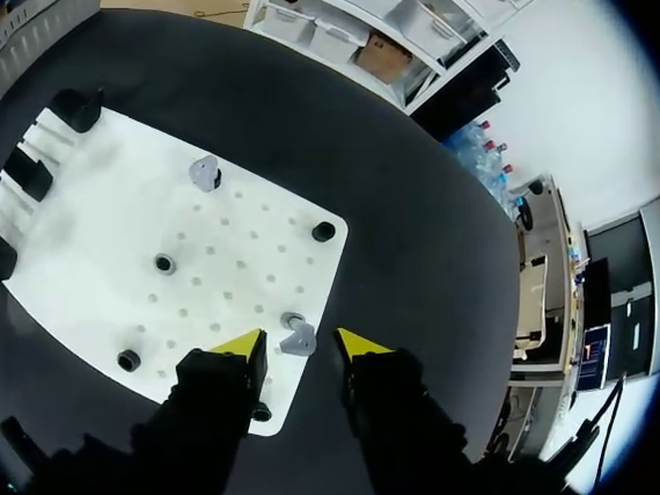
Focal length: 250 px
Tell me how far it is between the small grey earbud seen at (297, 341) and the spot at pixel (217, 270). In m, please. Return JSON. Answer: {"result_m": 0.061}
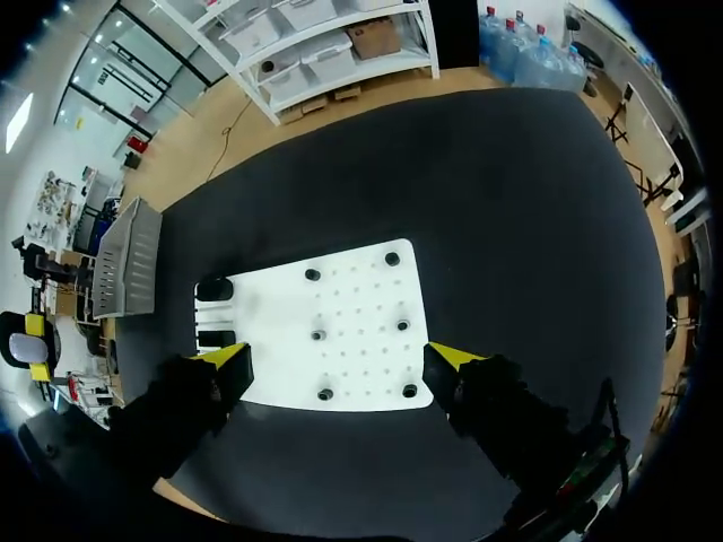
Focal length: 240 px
Tell me how far it is between the board seen at (351, 351) and the spot at pixel (223, 434). In m, please. Return JSON. Answer: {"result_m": 0.248}
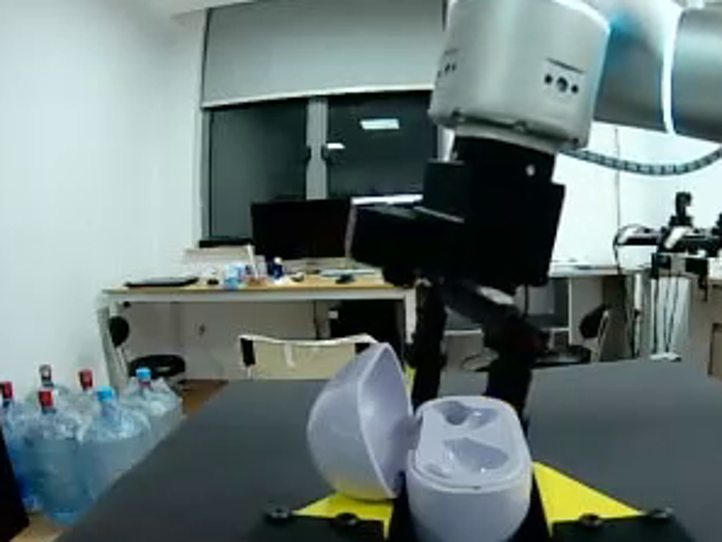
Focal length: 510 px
Tell me how far it is between the spot at pixel (577, 96) and the lilac open-lidded earbud case seen at (467, 487). In m, please. Return JSON. Answer: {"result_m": 0.223}
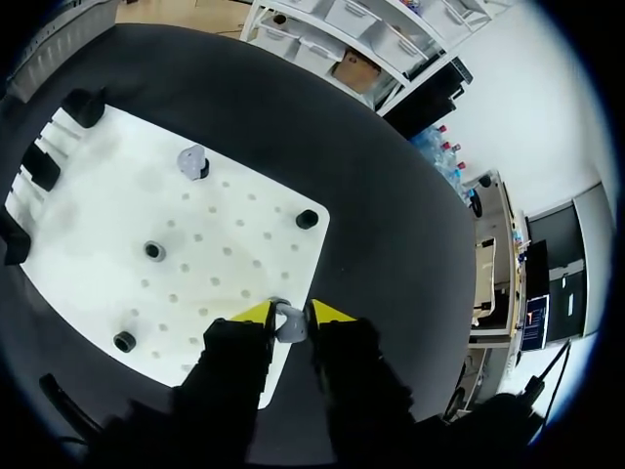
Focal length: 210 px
Tell me how far it is between the grey earbud seen at (289, 323) and the spot at pixel (219, 322). In m, please. Return JSON. Answer: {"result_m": 0.032}
